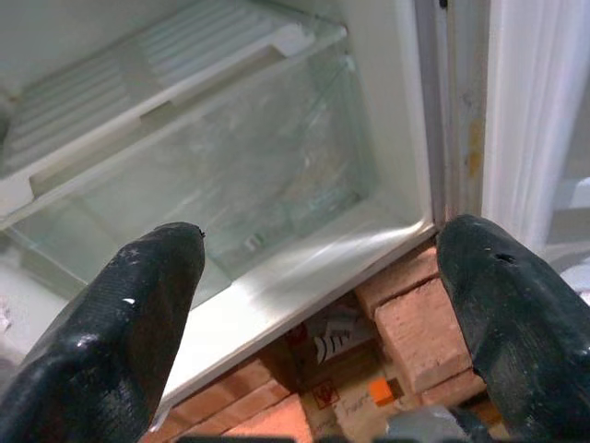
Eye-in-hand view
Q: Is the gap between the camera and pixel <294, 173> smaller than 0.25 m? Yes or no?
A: No.
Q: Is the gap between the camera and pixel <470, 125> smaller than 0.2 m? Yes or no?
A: No.
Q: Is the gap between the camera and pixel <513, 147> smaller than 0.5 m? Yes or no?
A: Yes.
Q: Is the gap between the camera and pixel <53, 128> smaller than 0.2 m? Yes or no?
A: No.
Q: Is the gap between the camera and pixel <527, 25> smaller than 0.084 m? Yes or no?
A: No.
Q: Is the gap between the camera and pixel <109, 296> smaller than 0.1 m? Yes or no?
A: Yes.
